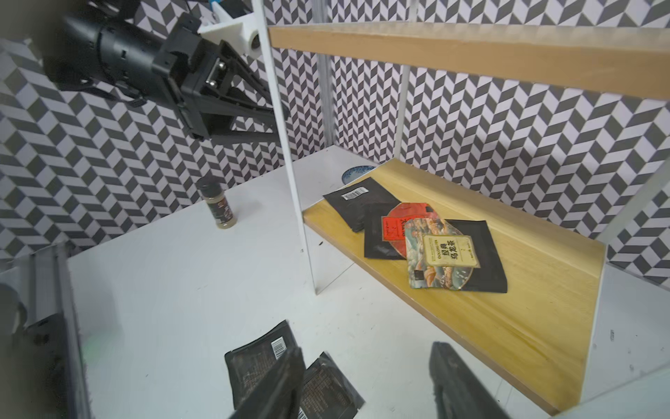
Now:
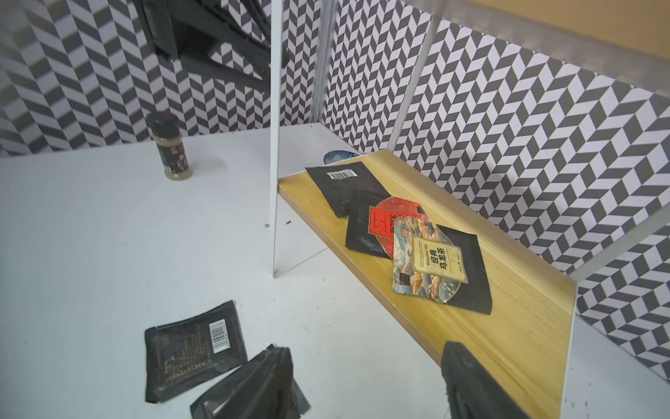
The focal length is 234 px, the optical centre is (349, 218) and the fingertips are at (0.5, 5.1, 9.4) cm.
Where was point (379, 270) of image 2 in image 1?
[396, 271]
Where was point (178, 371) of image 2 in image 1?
[253, 383]
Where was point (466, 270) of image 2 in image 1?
[478, 255]
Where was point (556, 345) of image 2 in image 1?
[580, 310]
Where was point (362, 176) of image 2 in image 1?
[372, 190]
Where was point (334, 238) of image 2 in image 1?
[354, 251]
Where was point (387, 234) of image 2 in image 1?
[400, 238]
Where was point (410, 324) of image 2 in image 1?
[430, 314]
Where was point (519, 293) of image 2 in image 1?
[538, 266]
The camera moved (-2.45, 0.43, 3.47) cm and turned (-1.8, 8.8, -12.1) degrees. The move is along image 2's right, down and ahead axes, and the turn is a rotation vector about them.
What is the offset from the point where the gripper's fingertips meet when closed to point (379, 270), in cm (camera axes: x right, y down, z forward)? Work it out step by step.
Same point in image 1: (396, 271)
Lens distortion: small
Corrected for the turn = (396, 271) rotated by (1.8, -8.8, 12.1) degrees = (348, 267)
Disparity in x = 348 - 379 = -31 px
Pixels from centre = 348 - 349 = -1 px
Depth = (focal length · move right - pixels from centre · move ahead) / disparity = (234 · (-2.45) - (-1) · 3.47) / (-31) = (-573.3 - (-3.47)) / (-31) = -569.83 / (-31) = 18.4 cm
Right of the camera ≈ 2.3 cm
Down from the camera ≈ 3.8 cm
Offset = (right, down, depth) - fingertips = (2.3, 3.8, 18.4) - (0.5, 5.1, 9.4) = (1.8, -1.3, 9.0) cm
Between the fingers? no
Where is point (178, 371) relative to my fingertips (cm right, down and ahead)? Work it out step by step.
Same point in image 1: (253, 383)
Lens distortion: small, but non-square pixels can throw off triangulation
Depth by eye ≈ 24.5 cm
Right of the camera ≈ -18.1 cm
Down from the camera ≈ 15.0 cm
Offset = (right, down, depth) - fingertips = (-18.1, 15.0, 24.5) - (0.5, 5.1, 9.4) = (-18.6, 9.9, 15.1) cm
Between the fingers? no
